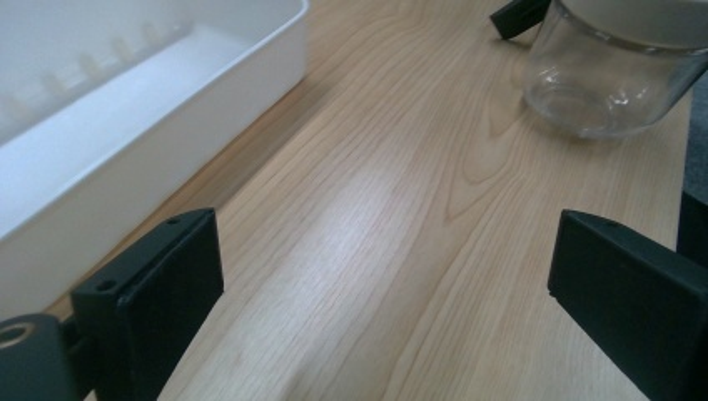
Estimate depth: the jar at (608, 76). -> About 17.8 cm
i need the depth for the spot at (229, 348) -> About 14.9 cm
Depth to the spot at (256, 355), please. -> About 14.7 cm
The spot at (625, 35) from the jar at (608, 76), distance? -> About 2.1 cm
